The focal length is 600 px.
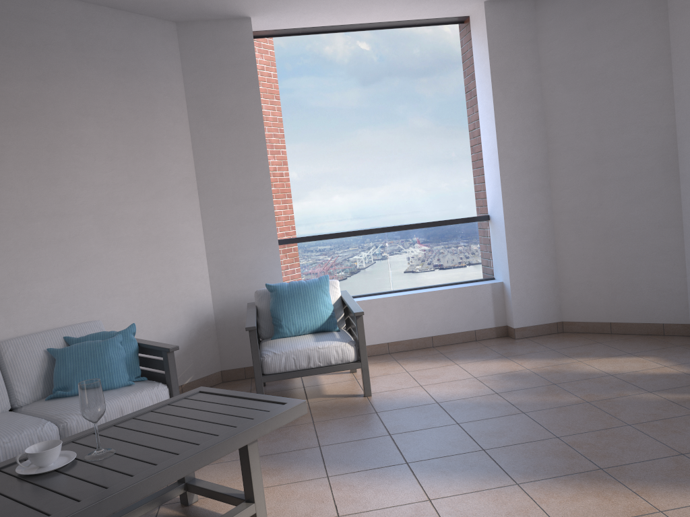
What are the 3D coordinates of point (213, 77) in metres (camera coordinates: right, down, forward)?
(-1.05, -1.44, 4.75)

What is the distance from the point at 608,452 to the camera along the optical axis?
9.31ft

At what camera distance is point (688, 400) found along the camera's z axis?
3.38m

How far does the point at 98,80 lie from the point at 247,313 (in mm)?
1929

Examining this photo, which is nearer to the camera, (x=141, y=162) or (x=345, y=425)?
(x=345, y=425)

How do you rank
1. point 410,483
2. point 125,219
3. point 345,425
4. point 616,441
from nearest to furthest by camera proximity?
1. point 410,483
2. point 616,441
3. point 345,425
4. point 125,219

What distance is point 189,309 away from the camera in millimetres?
4676

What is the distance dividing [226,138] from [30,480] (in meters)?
3.22

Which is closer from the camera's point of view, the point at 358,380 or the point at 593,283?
the point at 358,380

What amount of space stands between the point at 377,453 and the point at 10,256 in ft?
8.15

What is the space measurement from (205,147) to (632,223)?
3.50m

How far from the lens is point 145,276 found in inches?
172

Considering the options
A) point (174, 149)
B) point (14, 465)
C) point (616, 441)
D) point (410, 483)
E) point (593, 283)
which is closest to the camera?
point (14, 465)

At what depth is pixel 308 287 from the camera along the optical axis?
14.6ft

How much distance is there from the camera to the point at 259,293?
15.0 ft

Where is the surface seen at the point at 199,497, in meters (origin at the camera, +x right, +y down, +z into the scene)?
(-0.69, 1.14, 2.86)

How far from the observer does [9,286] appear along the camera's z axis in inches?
143

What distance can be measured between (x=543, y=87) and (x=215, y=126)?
279cm

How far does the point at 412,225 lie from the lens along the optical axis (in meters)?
5.39

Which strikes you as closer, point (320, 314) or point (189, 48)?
point (320, 314)

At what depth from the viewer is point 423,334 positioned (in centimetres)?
528

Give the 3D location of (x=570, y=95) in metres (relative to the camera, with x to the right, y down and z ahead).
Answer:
(1.89, -1.37, 5.01)

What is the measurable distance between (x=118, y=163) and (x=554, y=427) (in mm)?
3321
